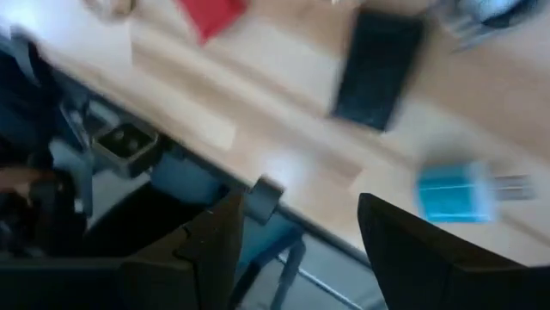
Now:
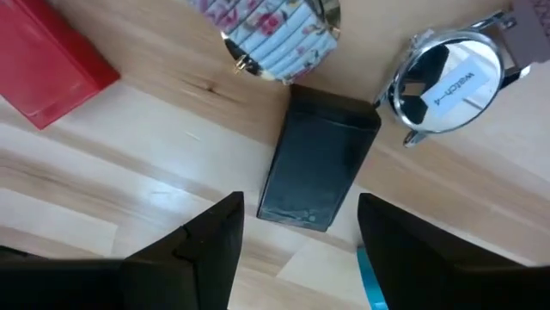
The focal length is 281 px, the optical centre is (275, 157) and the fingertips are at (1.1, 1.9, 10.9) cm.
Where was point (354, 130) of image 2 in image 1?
[405, 38]
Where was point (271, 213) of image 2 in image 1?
[340, 116]
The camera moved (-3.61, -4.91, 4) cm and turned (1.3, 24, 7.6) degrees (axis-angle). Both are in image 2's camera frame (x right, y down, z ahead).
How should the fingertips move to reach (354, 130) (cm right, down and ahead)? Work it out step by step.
Same point in image 1: (405, 38)
Lens distortion: small
With the camera's turn undone = (405, 38) rotated by (-1.3, -24, -7.6) degrees = (264, 48)
Parallax in x = 264 - 354 = -90 px
Pixels from centre = 264 - 275 = -11 px
Depth = (focal length * move right - pixels from centre * move ahead) / parallax = (281 * (-3.61) - (-11) * 4) / (-90) = (-1014.41 - (-44)) / (-90) = -970.41 / (-90) = 10.8 cm
Right of the camera = (x - centre x) * depth / focal length = (354 - 275) * 10.8 / 281 = 3.0 cm
Down from the camera = (y - centre y) * depth / focal length = (130 - 157) * 10.8 / 281 = -1.0 cm
Offset = (right, down, depth) - fingertips = (3.0, -1.0, 10.8) - (1.1, 1.9, 10.9) = (1.9, -2.9, -0.1) cm
Between the fingers? no
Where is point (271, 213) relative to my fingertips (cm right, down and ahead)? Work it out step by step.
Same point in image 1: (340, 116)
Lens distortion: small
With the camera's turn undone = (340, 116) rotated by (-1.3, -24, -7.6) degrees = (215, 122)
Parallax in y = 122 - 213 = -91 px
Pixels from centre = 122 - 157 = -35 px
Depth = (focal length * move down - pixels from centre * move ahead) / parallax = (281 * (-4.91) - (-35) * 4) / (-91) = (-1379.71 - (-140)) / (-91) = -1239.71 / (-91) = 13.6 cm
Right of the camera = (x - centre x) * depth / focal length = (271 - 275) * 13.6 / 281 = -0.2 cm
Down from the camera = (y - centre y) * depth / focal length = (213 - 157) * 13.6 / 281 = 2.7 cm
Offset = (right, down, depth) - fingertips = (-0.2, 2.7, 13.6) - (1.1, 1.9, 10.9) = (-1.3, 0.8, 2.7) cm
Between the fingers? no
